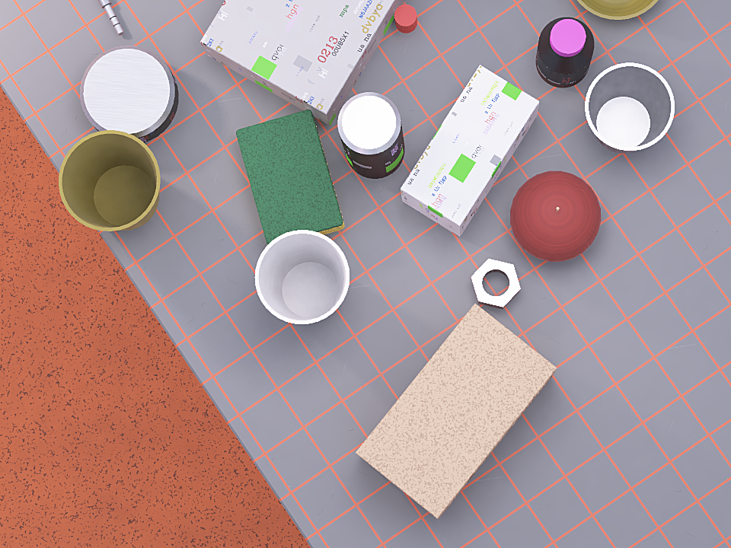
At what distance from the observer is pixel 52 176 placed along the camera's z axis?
101.71 inches

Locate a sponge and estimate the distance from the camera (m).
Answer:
(289,176), 1.916 m

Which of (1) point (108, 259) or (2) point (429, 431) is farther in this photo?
(1) point (108, 259)

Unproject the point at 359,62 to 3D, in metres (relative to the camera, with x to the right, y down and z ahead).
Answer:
(-0.005, -0.186, 1.911)

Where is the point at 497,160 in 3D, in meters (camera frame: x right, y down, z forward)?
(0.113, -0.097, 1.867)

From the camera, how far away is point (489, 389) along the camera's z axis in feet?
6.003

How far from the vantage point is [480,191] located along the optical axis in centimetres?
186.4

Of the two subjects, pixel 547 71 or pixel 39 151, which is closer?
pixel 547 71

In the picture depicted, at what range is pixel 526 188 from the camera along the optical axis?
1.878m

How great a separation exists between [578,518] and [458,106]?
0.375 meters

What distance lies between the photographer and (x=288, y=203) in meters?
1.913

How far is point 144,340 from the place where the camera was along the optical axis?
2.555 m

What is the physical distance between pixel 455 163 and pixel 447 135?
0.98 inches

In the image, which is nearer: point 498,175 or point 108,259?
point 498,175

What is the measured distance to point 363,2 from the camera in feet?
6.253

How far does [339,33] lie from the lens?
1.904 m

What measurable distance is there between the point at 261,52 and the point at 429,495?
415mm

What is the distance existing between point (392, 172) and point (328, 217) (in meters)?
0.074

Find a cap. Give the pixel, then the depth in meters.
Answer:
[406,18], 1.931 meters
